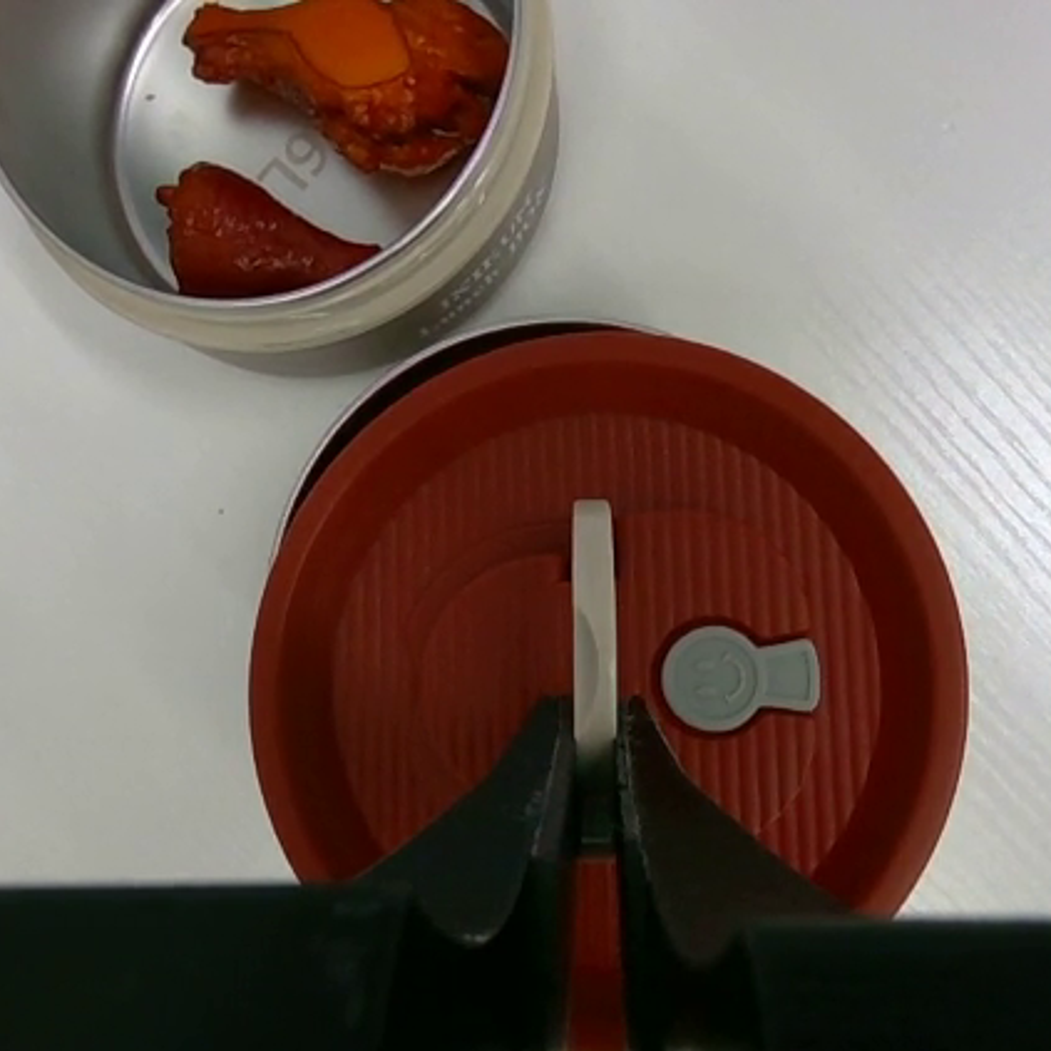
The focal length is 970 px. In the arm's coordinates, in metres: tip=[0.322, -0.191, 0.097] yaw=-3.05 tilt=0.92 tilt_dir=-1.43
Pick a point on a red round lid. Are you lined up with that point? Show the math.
Red round lid: at (413, 627)
Where the gripper would land if it went straight down: (615, 695)
Gap right in the image: about -0.030 m
Gap up in the image: about 0.015 m
Image right, in the arm's axes = (cos(yaw), sin(yaw)) = (cos(-3.05), sin(-3.05)) = (-0.996, -0.091)
Image up, in the arm's axes = (-sin(yaw), cos(yaw)) = (0.091, -0.996)
Move = gap right * image right + gap up * image up = -0.030 * (-0.996, -0.091) + 0.015 * (0.091, -0.996) = (0.031, -0.012) m
Goal = tip + move = (0.322, -0.191) + (0.031, -0.012) = (0.353, -0.203) m
Length of the move = sqrt(0.031^2 + (-0.012)^2) = 0.033 m
Lined up (within 0.02 m)? 0.033 >= 0.02, so no
